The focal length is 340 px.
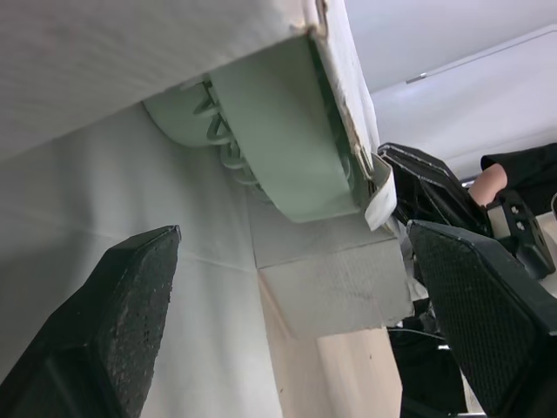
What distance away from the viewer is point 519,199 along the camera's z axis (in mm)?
178

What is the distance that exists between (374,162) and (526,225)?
12.3cm

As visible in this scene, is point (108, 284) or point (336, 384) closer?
point (108, 284)

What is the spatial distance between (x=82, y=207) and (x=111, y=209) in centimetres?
1.0

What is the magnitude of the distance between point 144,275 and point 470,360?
0.238 feet

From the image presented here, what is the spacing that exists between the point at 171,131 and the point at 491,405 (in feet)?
0.42

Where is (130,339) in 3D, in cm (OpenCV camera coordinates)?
(-2.9, 2.5, 6.6)

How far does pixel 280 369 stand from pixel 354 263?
7.1cm

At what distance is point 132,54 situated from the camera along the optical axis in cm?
5.3

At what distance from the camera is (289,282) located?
20.2 cm

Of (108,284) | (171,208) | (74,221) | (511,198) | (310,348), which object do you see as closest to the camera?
(108,284)

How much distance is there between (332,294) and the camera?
20.5 cm

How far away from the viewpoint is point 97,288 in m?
0.06

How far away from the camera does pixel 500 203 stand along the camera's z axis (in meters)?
0.18

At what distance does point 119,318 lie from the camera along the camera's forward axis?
6.2 cm

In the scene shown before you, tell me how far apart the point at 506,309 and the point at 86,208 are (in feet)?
0.33

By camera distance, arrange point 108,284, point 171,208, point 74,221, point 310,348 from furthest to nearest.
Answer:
point 310,348
point 171,208
point 74,221
point 108,284

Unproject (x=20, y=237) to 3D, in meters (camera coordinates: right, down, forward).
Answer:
(-0.056, 0.006, 0.074)

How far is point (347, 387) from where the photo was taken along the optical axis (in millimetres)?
294

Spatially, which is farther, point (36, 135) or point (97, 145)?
point (97, 145)

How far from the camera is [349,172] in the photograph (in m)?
0.10

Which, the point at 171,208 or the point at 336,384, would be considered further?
the point at 336,384

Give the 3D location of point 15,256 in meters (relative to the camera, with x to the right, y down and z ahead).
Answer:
(-0.056, 0.010, 0.071)
